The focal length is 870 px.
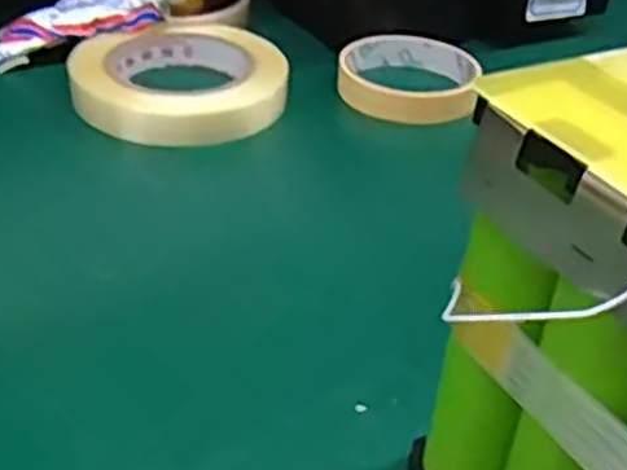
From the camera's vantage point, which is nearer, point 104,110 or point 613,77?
point 613,77

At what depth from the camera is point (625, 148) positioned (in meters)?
0.20

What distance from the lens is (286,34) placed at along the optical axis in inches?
23.68

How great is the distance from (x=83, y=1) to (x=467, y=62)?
0.781ft

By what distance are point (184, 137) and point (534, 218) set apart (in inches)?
11.78

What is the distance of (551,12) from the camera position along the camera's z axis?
0.59 meters

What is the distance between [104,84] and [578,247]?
33.7 cm

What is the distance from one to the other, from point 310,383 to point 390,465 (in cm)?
5.1

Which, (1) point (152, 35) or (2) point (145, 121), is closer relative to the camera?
(2) point (145, 121)

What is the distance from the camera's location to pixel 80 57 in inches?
19.22

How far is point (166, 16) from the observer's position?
20.76 inches

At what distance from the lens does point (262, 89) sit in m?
0.49

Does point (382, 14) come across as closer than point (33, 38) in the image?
No

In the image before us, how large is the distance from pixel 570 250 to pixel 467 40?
428mm

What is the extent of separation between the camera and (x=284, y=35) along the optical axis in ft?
1.98

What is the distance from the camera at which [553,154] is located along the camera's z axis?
0.20 metres

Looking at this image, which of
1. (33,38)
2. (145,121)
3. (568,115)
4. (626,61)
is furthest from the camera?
(33,38)

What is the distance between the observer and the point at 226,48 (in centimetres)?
53.4

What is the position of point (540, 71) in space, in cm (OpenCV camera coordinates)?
(5.9, -4.2, 22.6)

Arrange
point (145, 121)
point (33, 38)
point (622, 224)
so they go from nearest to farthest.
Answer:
point (622, 224) → point (145, 121) → point (33, 38)

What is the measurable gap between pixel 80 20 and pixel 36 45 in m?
0.03

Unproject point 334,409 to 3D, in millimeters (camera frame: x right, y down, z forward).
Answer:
(8, 64, 322)

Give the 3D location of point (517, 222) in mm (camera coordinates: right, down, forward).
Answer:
(49, -3, 209)
